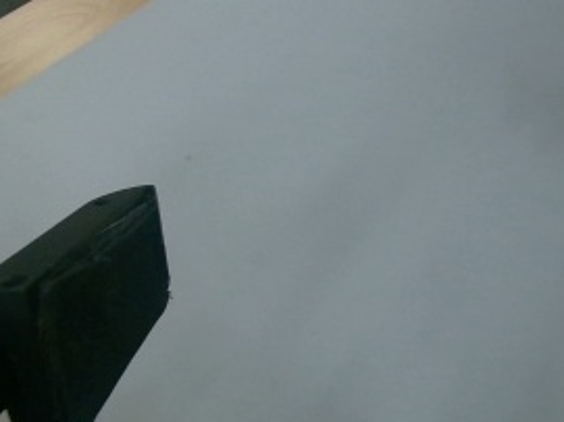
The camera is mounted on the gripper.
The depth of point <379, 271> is 0.248 m.
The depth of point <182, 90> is 0.322 m.
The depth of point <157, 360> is 0.240 m.
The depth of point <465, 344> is 0.226 m.
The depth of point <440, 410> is 0.213 m.
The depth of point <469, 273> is 0.241 m.
